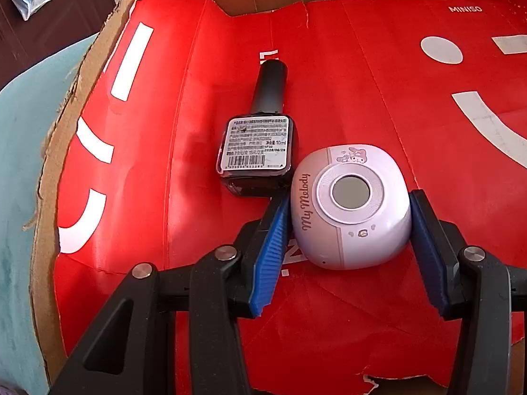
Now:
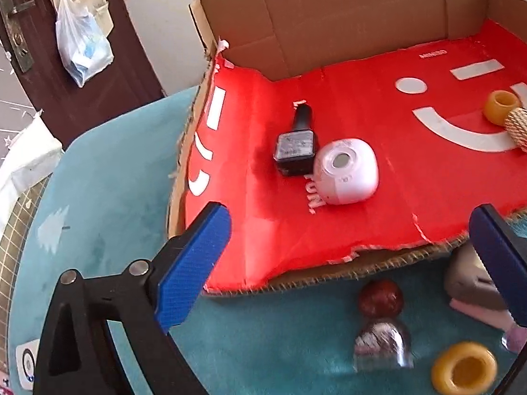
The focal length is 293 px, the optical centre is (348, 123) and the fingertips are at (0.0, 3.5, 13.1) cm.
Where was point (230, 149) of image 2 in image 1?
[145, 138]
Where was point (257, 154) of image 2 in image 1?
[190, 149]
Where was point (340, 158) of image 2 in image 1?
[349, 187]
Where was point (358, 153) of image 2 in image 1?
[384, 179]
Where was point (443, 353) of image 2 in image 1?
out of view
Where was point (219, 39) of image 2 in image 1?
out of view
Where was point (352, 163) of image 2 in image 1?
[374, 201]
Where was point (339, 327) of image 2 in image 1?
out of view
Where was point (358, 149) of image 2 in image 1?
[382, 171]
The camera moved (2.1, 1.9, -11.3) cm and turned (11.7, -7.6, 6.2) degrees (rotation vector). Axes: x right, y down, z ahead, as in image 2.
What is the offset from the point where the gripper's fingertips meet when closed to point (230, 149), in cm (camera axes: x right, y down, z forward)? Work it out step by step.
Same point in image 1: (145, 138)
Lens distortion: noticeable, but triangulation still works here
Without the rotation = (145, 138) rotated by (-11.7, 7.6, -6.2) degrees = (197, 215)
Disparity in y = 215 - 149 = 66 px
Pixels from centre = 215 - 123 = 92 px
Depth = (focal length × move down - pixels from centre × move ahead) / disparity = (293 × 1.9 - 92 × (-11.3)) / 66 = (556.7 - (-1039.6)) / 66 = 1596.3 / 66 = 24.2 cm
Right of the camera ≈ -10.4 cm
Down from the camera ≈ 2.4 cm
From the fingertips = (right, down, depth) - fingertips = (-10.4, 2.4, 24.2) - (0.0, 3.5, 13.1) = (-10.4, -1.1, 11.1) cm
Between the fingers? no
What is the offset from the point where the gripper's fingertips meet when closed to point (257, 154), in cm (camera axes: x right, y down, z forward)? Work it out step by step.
Same point in image 1: (190, 149)
Lens distortion: noticeable, but triangulation still works here
Without the rotation = (190, 149) rotated by (-11.7, 7.6, -6.2) degrees = (238, 223)
Disparity in y = 223 - 154 = 69 px
Pixels from centre = 223 - 123 = 100 px
Depth = (focal length × move down - pixels from centre × move ahead) / disparity = (293 × 1.9 - 100 × (-11.3)) / 69 = (556.7 - (-1130)) / 69 = 1686.7 / 69 = 24.4 cm
Right of the camera ≈ -7.9 cm
Down from the camera ≈ 2.7 cm
From the fingertips = (right, down, depth) - fingertips = (-7.9, 2.7, 24.4) - (0.0, 3.5, 13.1) = (-7.9, -0.8, 11.3) cm
Between the fingers? no
